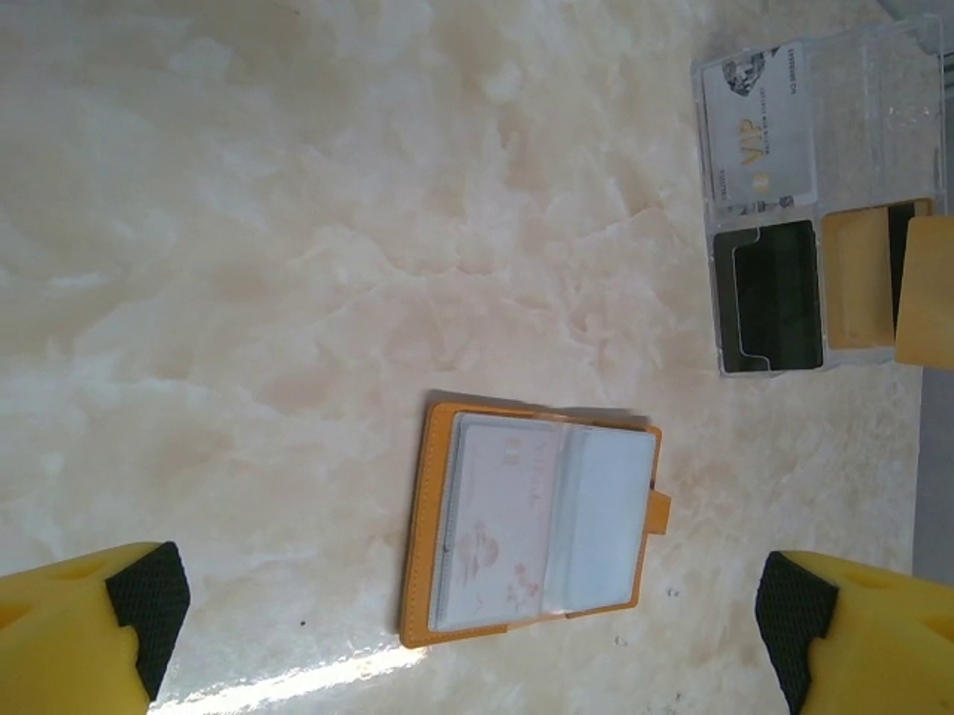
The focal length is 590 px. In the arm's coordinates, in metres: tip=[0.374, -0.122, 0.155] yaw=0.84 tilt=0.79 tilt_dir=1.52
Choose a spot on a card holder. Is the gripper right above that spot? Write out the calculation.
Card holder: pixel (538, 505)
Spot straight below the gripper: (223, 462)
Error right in the picture ≈ 0.139 m
Error up in the picture ≈ -0.031 m
Picture right, in the arm's axes = (cos(yaw), sin(yaw)) = (cos(0.84), sin(0.84)) = (0.667, 0.745)
Picture up, in the arm's axes = (-sin(yaw), cos(yaw)) = (-0.745, 0.667)
Move = error right × picture right + error up × picture up = 0.139 × (0.667, 0.745) + (-0.031) × (-0.745, 0.667) = (0.116, 0.083) m
Goal = tip + move = (0.374, -0.122) + (0.116, 0.083) = (0.490, -0.039) m
Length of the move = √(0.116² + 0.083²) = 0.143 m
Lined up (within 0.02 m)? 0.143 ≥ 0.02, so no
